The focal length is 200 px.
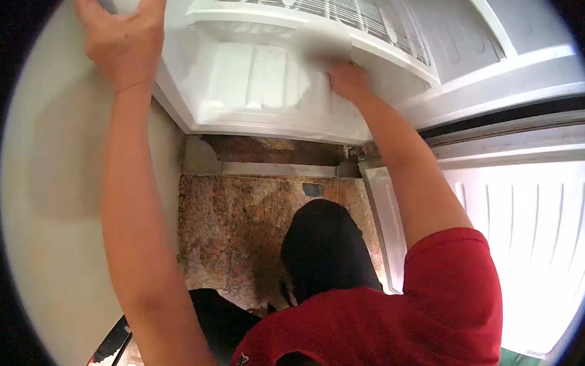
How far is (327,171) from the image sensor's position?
0.59 meters

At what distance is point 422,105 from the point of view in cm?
28.4

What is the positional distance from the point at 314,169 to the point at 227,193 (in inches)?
10.99

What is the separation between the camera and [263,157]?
25.84 inches

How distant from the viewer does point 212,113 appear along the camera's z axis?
38.0cm

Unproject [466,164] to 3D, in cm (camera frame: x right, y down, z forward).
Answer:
(27.0, -3.0, 22.1)

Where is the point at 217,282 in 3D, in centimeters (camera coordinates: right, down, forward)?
(-26.3, 34.2, 59.0)

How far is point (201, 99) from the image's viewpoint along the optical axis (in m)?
0.37

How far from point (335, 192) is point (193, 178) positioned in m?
0.49

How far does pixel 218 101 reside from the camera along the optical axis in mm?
383

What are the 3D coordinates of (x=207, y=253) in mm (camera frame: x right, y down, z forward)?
(-284, 233, 586)

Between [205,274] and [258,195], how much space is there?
33.2 centimetres

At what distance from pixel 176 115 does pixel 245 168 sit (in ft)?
0.80

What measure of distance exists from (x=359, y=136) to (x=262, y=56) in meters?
0.33

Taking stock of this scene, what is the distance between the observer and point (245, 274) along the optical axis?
2.000 feet

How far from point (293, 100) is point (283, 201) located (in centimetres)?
33.0

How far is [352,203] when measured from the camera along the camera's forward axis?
714mm

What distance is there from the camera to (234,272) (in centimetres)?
60.3
